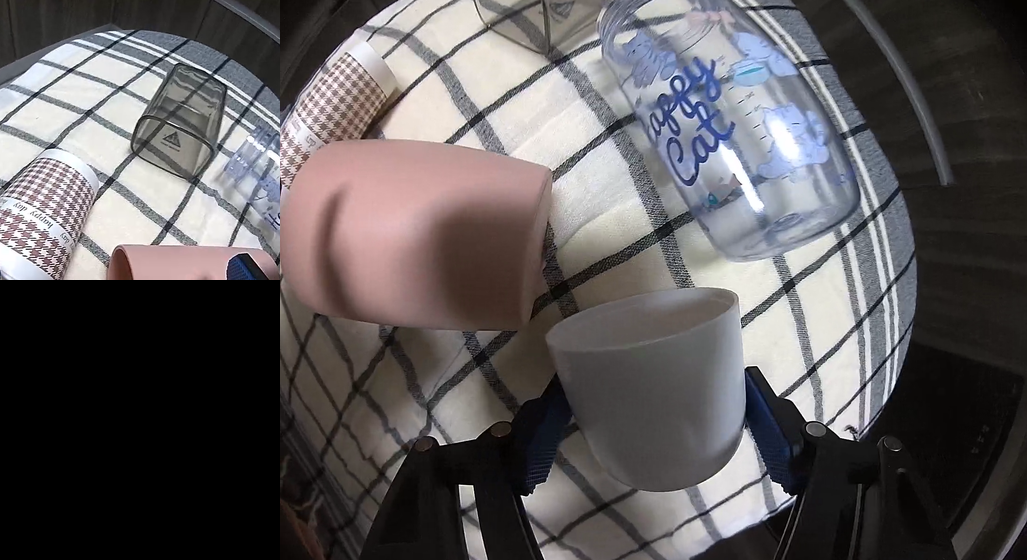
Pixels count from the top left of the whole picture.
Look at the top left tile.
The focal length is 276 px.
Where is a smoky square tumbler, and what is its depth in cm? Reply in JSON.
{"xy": [180, 125], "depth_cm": 19.9}
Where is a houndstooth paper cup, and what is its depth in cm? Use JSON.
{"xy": [36, 228], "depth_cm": 14.5}
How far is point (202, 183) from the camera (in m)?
0.248
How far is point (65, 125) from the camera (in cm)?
25.7
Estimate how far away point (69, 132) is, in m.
0.253
